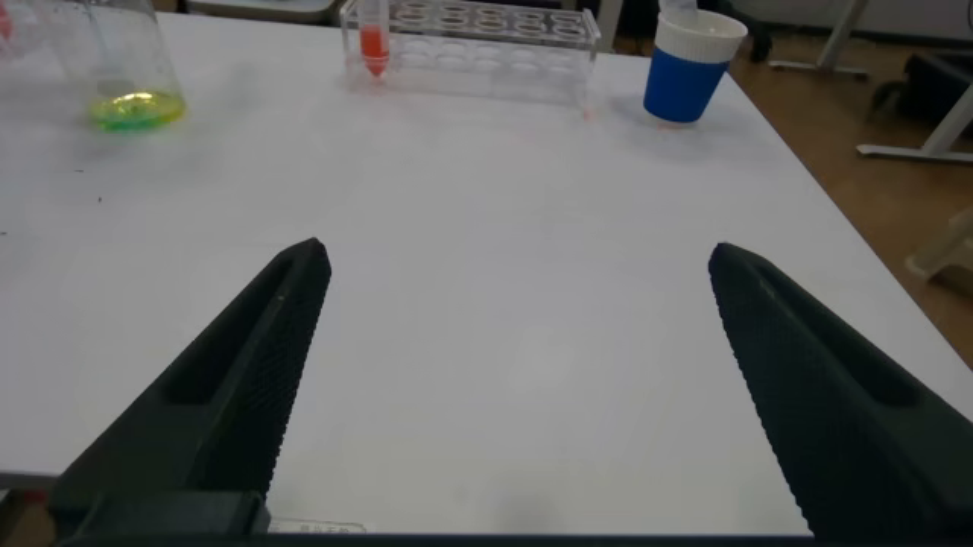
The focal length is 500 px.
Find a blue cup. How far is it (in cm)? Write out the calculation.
Location: (697, 38)
Edge pixels: (652, 59), (724, 72)
Size in the image = √((724 − 652)² + (72 − 59)²) = 73 px
Physical size ≈ 6.5 cm
Distance = focal length × physical size ÷ size in the image = 500 × 6.5 ÷ 73 = 44.5 cm
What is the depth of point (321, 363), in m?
0.262
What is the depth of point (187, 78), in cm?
48.1
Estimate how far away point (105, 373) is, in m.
0.247
